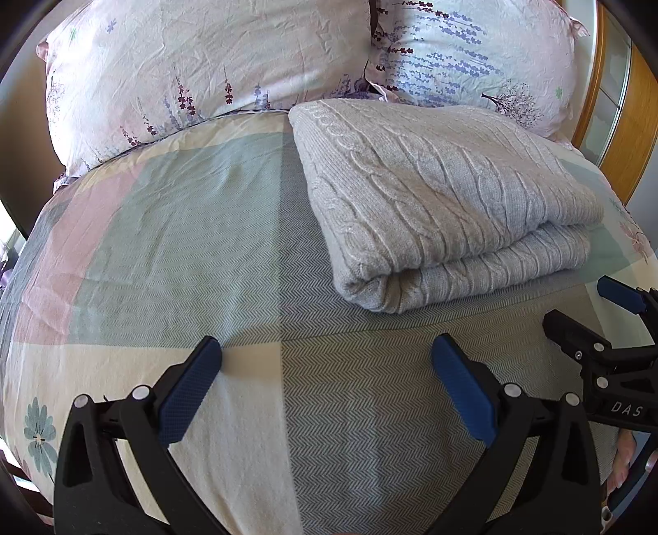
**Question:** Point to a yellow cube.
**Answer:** I can't see the yellow cube here.

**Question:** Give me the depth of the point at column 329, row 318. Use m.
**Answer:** Its depth is about 0.109 m.

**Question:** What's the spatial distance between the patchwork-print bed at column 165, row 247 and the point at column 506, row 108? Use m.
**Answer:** 0.488 m or so.

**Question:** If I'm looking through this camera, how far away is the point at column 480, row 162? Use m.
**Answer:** Somewhere near 0.111 m.

